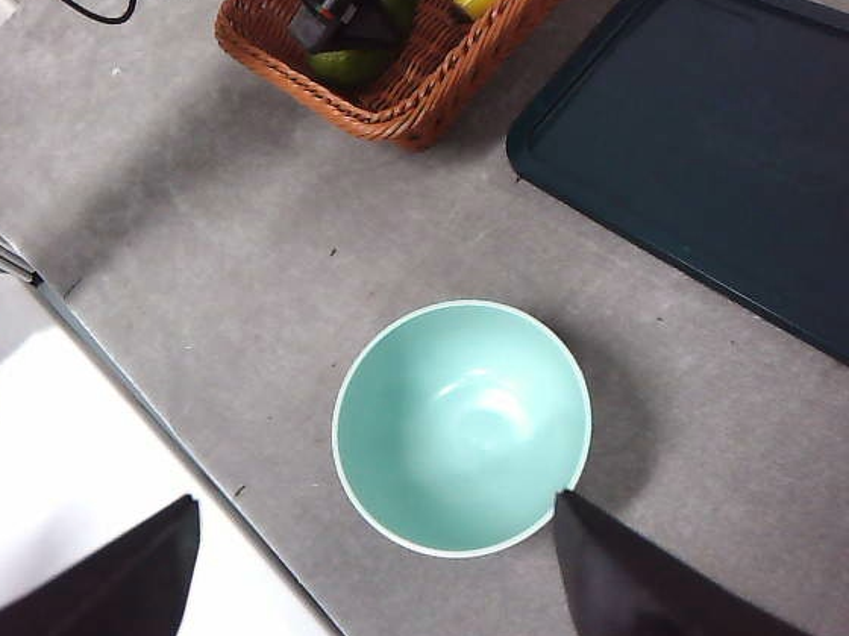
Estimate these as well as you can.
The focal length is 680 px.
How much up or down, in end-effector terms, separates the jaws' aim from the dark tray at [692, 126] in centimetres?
5.1 cm up in the wrist view.
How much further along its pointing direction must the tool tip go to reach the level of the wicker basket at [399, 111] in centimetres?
Estimated 29.5 cm.
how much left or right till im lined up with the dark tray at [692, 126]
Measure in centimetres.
Roughly 17.3 cm right.
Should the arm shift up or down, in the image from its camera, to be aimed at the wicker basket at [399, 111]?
Nudge it up.
